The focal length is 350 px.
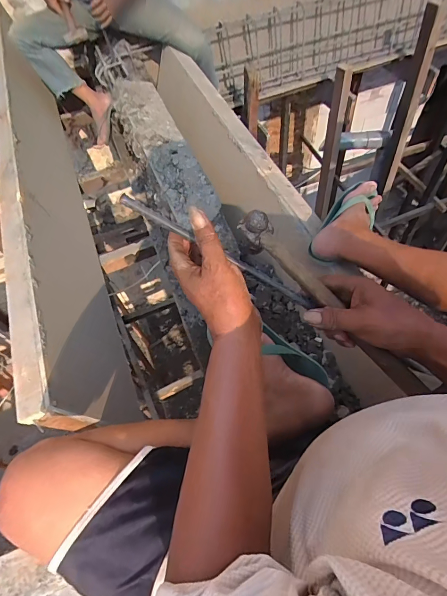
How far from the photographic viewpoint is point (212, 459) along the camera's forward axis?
0.29m

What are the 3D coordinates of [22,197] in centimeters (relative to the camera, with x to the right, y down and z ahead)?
(-54.5, -27.3, 94.5)

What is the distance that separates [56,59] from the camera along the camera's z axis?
1210 mm

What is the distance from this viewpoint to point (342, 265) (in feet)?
2.49

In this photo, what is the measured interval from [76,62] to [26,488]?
1.90 meters

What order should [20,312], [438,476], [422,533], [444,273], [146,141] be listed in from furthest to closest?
1. [146,141]
2. [20,312]
3. [444,273]
4. [438,476]
5. [422,533]

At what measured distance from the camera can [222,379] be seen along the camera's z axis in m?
0.32

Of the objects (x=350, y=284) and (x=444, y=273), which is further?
(x=444, y=273)

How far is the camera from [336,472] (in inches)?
11.86

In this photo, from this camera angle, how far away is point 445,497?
7.74 inches

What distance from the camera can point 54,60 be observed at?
1.21m

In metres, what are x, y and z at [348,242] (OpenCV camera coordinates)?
(0.266, -0.119, 0.743)

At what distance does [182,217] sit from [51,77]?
85.3 centimetres

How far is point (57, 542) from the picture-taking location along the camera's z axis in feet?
1.27

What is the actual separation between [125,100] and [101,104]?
0.32m

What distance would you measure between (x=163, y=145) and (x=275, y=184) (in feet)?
1.11

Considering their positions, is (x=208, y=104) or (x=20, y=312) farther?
(x=208, y=104)

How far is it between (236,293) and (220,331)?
0.134ft

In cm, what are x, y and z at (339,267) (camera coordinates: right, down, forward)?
(25.5, -6.8, 76.6)

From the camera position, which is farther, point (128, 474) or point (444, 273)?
point (444, 273)

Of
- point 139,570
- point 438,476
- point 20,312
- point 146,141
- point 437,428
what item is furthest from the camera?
point 146,141

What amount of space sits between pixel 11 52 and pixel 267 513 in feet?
5.38

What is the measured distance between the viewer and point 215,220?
2.998ft
